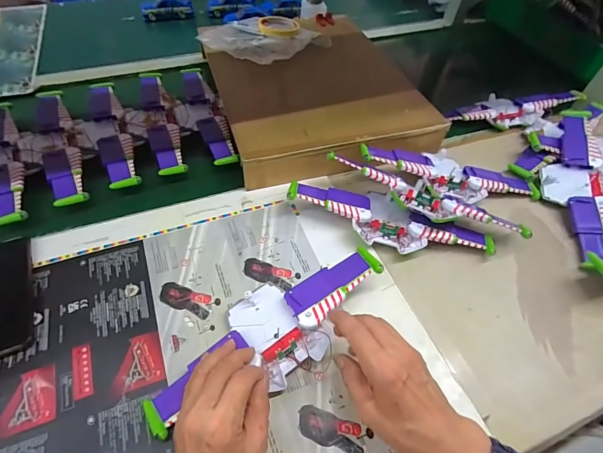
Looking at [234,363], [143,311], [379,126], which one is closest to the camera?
[234,363]

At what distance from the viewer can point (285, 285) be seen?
0.45 metres

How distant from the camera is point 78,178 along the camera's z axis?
1.657 ft

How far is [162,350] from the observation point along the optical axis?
1.246ft

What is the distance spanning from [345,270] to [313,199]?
0.12 meters

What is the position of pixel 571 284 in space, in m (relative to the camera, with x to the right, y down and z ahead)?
(0.365, 0.079, 0.475)

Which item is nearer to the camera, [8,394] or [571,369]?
[8,394]

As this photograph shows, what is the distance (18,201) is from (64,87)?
29.1 cm

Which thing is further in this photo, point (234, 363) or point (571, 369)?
point (571, 369)

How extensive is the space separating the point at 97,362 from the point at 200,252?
0.17 m

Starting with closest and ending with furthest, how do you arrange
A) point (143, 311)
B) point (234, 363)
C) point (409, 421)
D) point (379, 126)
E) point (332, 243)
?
point (409, 421), point (234, 363), point (143, 311), point (332, 243), point (379, 126)

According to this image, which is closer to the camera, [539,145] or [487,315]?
[487,315]

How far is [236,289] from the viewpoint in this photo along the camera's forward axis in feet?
1.42

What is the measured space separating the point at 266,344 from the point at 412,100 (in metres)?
0.47

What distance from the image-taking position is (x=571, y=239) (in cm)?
51.3

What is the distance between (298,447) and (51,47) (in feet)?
3.09

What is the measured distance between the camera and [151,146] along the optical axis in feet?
1.80

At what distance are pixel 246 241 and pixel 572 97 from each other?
70.2 cm

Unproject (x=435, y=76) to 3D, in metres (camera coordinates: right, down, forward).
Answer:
(0.400, -0.450, 1.049)

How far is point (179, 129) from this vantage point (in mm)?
587

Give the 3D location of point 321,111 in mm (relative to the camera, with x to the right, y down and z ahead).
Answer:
(33, -191, 578)

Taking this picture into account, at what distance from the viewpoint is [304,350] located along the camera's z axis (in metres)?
0.38

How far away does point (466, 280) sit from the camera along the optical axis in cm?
47.1
